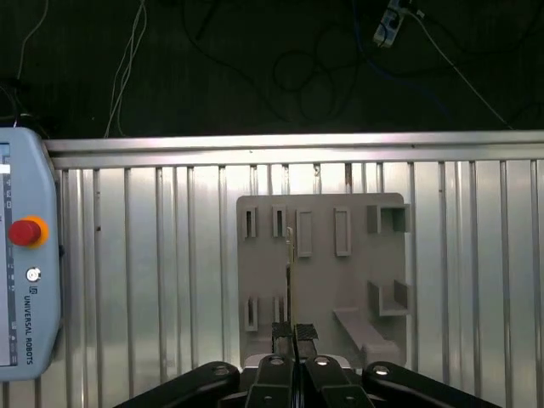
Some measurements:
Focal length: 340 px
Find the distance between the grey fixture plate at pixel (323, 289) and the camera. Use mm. 416 mm
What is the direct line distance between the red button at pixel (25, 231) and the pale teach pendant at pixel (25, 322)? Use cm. 11.0 cm
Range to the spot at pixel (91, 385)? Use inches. 16.6 in
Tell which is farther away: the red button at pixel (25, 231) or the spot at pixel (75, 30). the spot at pixel (75, 30)
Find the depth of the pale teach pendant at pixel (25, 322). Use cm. 38.8 cm
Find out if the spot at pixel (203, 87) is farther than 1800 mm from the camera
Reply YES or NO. NO
